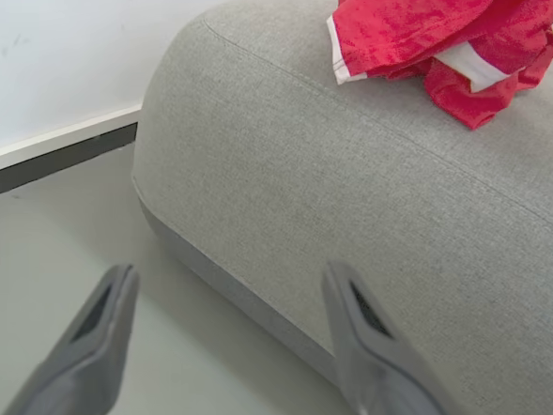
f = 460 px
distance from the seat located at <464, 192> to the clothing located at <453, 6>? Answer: Estimated: 133 mm.
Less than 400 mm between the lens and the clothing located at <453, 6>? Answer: Yes.
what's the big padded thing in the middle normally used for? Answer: sitting or lounging on
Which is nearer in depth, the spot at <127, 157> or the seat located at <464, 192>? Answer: Pretty sure it's the seat located at <464, 192>.
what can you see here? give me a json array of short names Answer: ["grey upholstered seat", "red and white fabric", "gripper fingers", "wall", "baseboard", "floor"]
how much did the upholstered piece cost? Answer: can't tell from the photo
